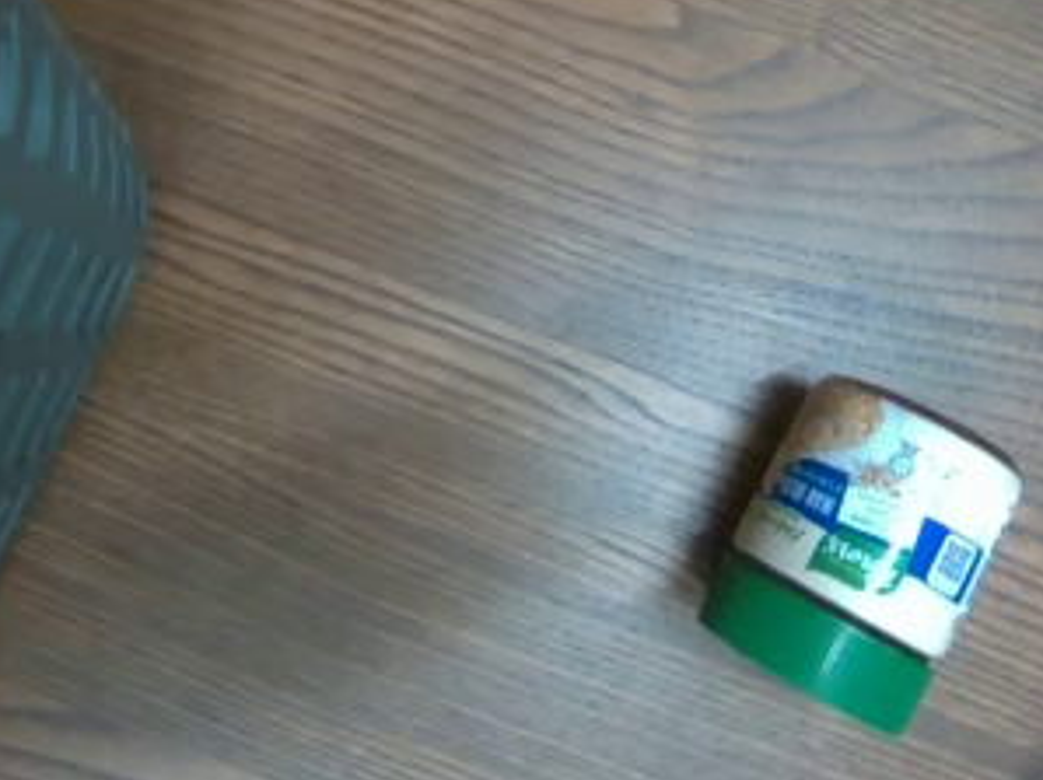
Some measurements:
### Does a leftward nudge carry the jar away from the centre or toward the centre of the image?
toward the centre

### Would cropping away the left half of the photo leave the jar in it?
yes

